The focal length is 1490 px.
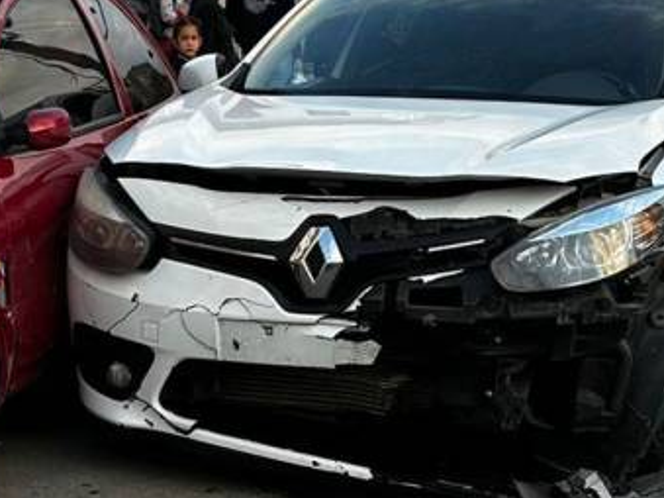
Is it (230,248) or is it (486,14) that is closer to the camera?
(230,248)

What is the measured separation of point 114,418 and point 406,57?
71.6 inches

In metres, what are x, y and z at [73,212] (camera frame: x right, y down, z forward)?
(-0.82, -0.11, 4.68)

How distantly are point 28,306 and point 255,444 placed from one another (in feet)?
2.93

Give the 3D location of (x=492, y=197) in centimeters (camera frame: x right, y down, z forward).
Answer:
(44, -14, 417)

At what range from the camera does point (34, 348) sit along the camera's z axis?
4726mm

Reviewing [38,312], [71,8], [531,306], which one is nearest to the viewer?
[531,306]

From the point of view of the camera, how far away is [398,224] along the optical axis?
163 inches

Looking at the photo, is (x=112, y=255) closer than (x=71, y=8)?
Yes

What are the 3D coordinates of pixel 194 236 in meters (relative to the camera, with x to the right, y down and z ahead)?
(-0.39, -0.04, 4.30)

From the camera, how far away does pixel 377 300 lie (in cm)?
406

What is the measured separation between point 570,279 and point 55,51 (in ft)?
7.53

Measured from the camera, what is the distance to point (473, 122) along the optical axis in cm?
469

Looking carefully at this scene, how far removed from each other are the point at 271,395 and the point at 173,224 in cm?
57

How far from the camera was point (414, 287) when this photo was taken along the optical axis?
4065 millimetres

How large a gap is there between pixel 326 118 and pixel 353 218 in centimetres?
76

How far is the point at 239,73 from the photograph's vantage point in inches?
226

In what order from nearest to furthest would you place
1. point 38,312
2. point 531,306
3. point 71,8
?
point 531,306 → point 38,312 → point 71,8

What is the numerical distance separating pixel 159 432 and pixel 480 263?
1090 millimetres

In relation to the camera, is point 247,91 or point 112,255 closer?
point 112,255

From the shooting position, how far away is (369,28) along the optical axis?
223 inches

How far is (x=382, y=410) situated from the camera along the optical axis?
4.16m

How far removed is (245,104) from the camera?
5.23 metres
